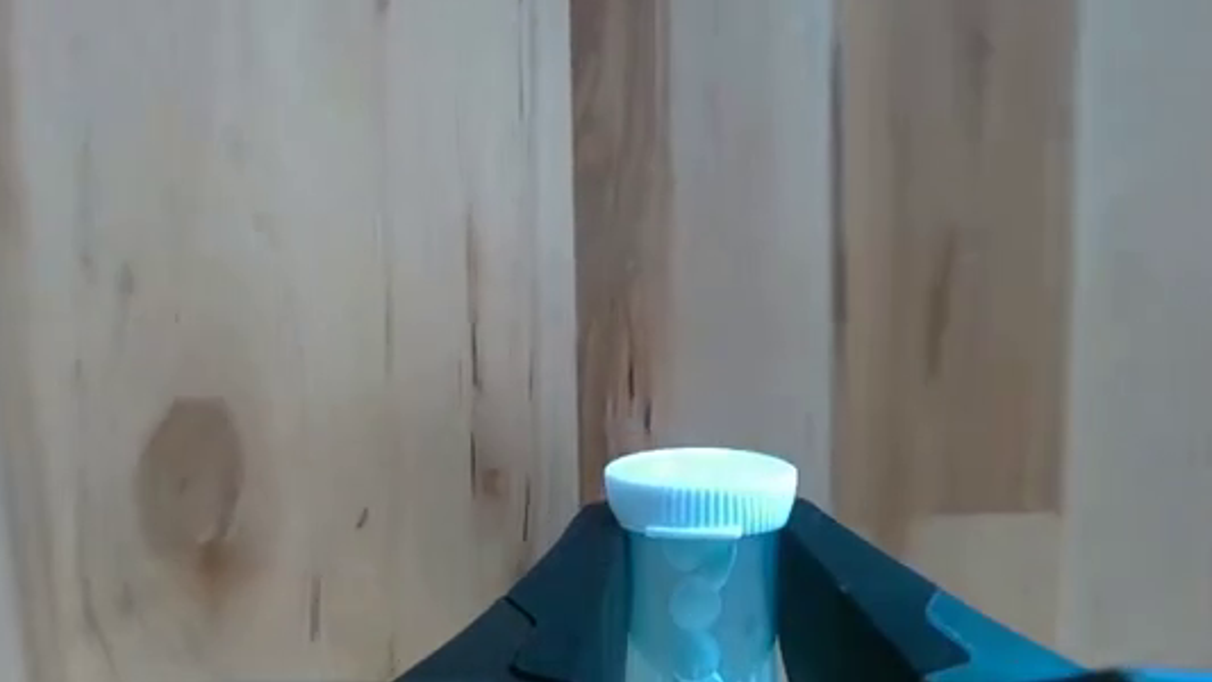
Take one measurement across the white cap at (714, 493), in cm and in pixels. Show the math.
Physical span ≈ 2.5 cm
Endpoints: (606, 493), (794, 493)
Span in pixels = 794 − 606 = 188 px
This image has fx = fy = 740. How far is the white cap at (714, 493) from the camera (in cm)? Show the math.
Distance = focal length × physical span / span in pixels = 740 × 2.5 / 188 = 9.8 cm
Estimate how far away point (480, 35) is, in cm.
12.0
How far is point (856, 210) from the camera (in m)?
0.126
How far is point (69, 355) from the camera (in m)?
0.119
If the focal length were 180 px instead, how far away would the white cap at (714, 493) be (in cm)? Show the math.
Distance = focal length × physical span / span in pixels = 180 × 2.5 / 188 = 2.4 cm
